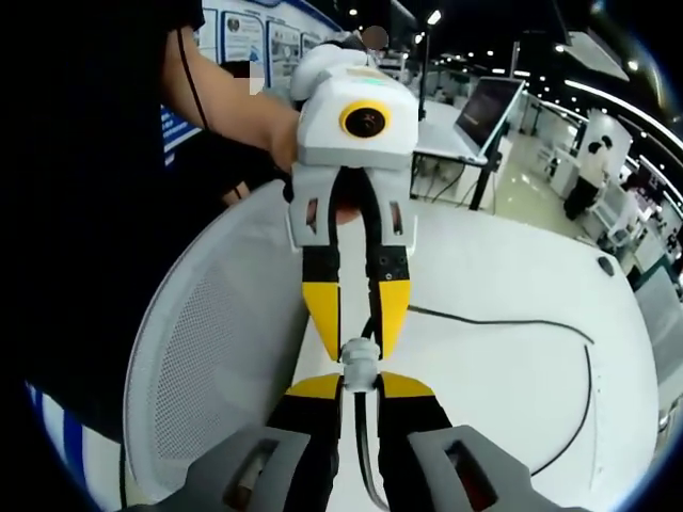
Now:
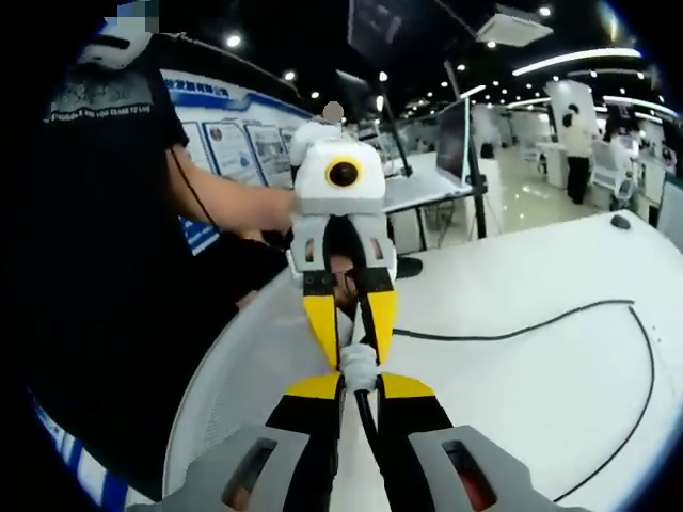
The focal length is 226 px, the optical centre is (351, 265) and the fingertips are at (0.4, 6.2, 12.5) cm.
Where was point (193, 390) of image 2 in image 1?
[155, 311]
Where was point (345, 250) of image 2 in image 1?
[354, 201]
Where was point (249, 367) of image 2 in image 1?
[214, 289]
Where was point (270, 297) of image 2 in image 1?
[245, 217]
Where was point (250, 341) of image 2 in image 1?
[219, 261]
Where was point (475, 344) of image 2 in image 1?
[449, 321]
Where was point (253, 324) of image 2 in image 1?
[224, 242]
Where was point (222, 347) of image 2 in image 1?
[188, 264]
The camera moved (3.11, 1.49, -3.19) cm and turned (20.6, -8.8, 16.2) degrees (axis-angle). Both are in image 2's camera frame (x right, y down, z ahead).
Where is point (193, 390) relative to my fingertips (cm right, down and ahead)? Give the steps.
Match in image 1: (155, 311)
Lens distortion: too large to triangulate
Depth ≈ 17.1 cm
Right of the camera ≈ -17.1 cm
Down from the camera ≈ 13.6 cm
Offset = (right, down, depth) - fingertips = (-17.1, 13.6, 17.1) - (0.4, 6.2, 12.5) = (-17.5, 7.4, 4.6) cm
Is that point where the fingertips would close? no
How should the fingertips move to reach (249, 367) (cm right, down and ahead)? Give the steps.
Match in image 1: (214, 289)
Lens distortion: too large to triangulate
Depth ≈ 25.4 cm
Right of the camera ≈ -13.5 cm
Down from the camera ≈ 13.5 cm
Offset = (right, down, depth) - fingertips = (-13.5, 13.5, 25.4) - (0.4, 6.2, 12.5) = (-13.9, 7.3, 12.9) cm
Is that point where the fingertips would close? no
